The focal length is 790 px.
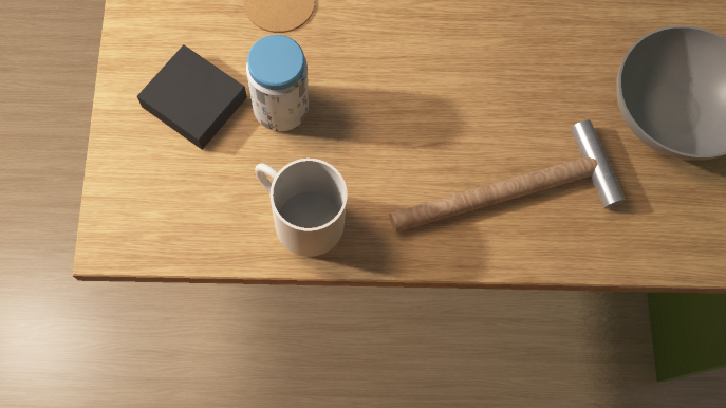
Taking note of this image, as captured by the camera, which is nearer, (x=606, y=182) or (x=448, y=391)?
(x=606, y=182)

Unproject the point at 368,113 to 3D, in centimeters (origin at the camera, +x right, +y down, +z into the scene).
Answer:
(0.7, -11.6, 102.1)

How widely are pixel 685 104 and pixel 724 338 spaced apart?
0.700m

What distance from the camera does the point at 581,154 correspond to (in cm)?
100.7

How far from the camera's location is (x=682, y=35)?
3.373 feet

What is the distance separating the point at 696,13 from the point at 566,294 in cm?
94.4

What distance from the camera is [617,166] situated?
101.6 cm

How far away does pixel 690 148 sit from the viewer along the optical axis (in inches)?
39.97

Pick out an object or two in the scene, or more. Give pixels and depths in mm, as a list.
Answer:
- bowl (690, 93): 1050 mm
- coaster (279, 1): 1062 mm
- jar (278, 82): 886 mm
- hammer (525, 185): 974 mm

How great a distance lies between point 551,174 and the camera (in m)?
0.980

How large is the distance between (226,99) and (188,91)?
0.161 feet

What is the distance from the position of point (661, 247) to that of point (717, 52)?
26.5 centimetres

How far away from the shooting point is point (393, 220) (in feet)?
3.124

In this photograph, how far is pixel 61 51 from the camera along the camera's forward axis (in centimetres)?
204.4

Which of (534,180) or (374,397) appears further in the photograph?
(374,397)

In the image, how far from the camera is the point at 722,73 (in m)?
1.037

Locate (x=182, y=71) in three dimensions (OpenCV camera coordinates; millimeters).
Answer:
(-228, -167, 990)

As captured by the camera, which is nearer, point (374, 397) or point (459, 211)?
point (459, 211)
